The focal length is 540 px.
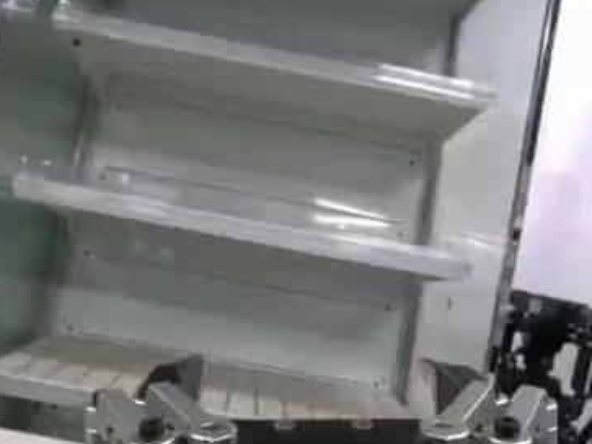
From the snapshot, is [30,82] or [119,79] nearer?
[30,82]

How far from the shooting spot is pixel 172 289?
136.3 cm

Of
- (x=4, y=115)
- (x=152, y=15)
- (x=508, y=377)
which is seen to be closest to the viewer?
(x=4, y=115)

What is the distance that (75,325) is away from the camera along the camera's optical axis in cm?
133.6

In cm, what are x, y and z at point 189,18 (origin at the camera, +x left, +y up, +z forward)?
(28.6, 54.5, 145.3)

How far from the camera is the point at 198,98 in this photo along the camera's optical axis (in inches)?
55.76

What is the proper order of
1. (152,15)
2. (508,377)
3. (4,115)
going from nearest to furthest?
(4,115), (508,377), (152,15)

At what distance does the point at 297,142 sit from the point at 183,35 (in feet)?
1.47

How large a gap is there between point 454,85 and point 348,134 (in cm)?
39.0

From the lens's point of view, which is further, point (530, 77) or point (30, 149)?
point (30, 149)

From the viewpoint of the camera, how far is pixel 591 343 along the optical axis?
3.499ft

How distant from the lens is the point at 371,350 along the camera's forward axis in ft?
4.56

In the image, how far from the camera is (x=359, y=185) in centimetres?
144.4

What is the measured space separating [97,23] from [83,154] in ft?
1.29

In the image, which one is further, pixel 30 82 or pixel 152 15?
pixel 152 15

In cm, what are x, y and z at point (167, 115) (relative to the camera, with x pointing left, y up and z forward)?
(33.9, 27.9, 141.2)

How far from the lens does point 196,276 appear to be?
1.37 meters

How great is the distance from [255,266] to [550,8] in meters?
0.85

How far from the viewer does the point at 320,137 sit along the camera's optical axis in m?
1.44

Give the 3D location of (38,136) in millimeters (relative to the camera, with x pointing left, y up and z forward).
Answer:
(552, 183, 1138)

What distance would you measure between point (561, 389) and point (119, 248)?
1.09m

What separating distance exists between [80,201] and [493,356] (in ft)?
2.65

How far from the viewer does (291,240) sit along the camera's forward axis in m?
1.03
